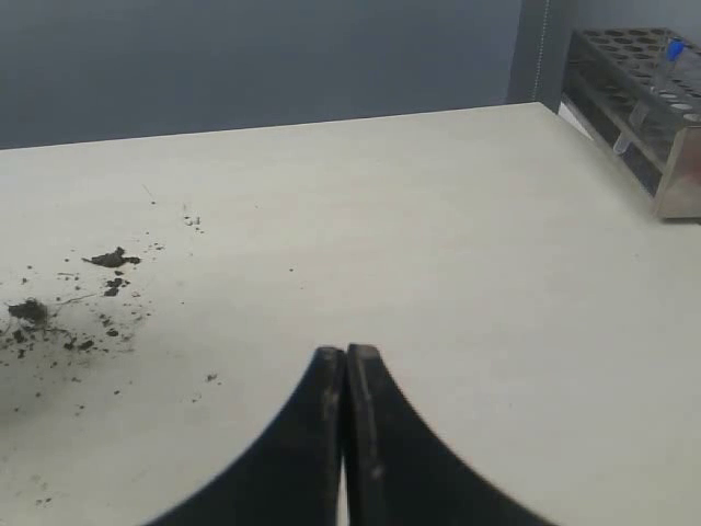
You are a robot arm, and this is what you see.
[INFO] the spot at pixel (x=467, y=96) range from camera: 101cm
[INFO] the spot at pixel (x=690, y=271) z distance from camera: 42cm
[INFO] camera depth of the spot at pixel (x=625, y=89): 52cm
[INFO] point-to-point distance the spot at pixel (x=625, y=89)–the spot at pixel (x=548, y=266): 22cm
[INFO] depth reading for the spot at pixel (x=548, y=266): 43cm
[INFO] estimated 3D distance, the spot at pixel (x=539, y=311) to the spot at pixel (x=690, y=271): 13cm
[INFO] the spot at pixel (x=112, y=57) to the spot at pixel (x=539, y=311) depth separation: 44cm
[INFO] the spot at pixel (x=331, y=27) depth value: 88cm
